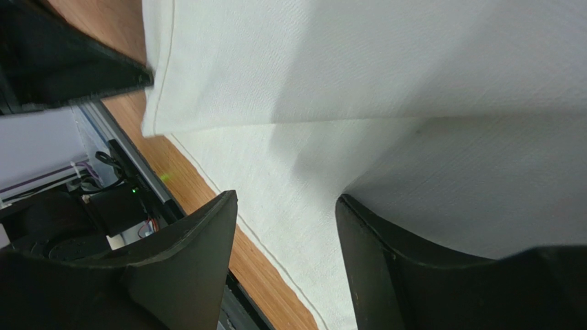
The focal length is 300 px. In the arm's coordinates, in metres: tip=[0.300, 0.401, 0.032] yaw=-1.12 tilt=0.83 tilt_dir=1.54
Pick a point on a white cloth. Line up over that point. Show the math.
White cloth: pixel (317, 97)
Going straight down, the gripper lands at: (308, 185)
Offset right in the image ≈ 0.007 m
Offset up in the image ≈ 0.050 m
Image right, in the arm's axes = (cos(yaw), sin(yaw)) = (cos(-1.12), sin(-1.12)) = (0.436, -0.900)
Image up, in the arm's axes = (-sin(yaw), cos(yaw)) = (0.900, 0.436)
Move = offset right × image right + offset up × image up = 0.007 × (0.436, -0.900) + 0.050 × (0.900, 0.436) = (0.048, 0.015) m
Target = tip + move = (0.300, 0.401) + (0.048, 0.015) = (0.348, 0.416) m
Length of the move = √(0.048² + 0.015²) = 0.050 m
Lined up before the move (within 0.02 m)? 0.050 ≥ 0.02, so no
